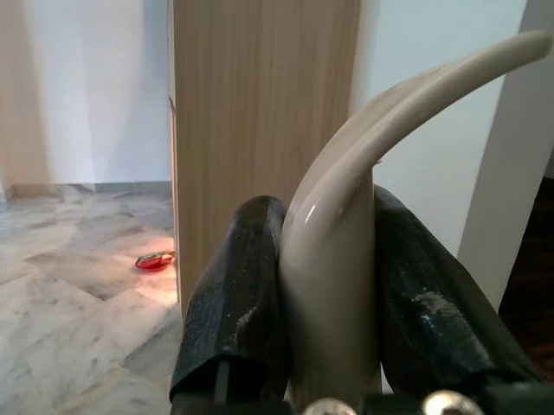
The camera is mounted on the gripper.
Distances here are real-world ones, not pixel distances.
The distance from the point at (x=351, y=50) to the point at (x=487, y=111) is 44.5cm.
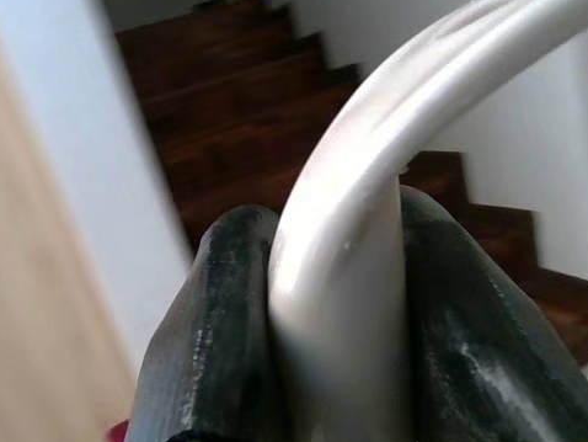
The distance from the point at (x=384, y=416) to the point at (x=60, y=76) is 82.4cm.
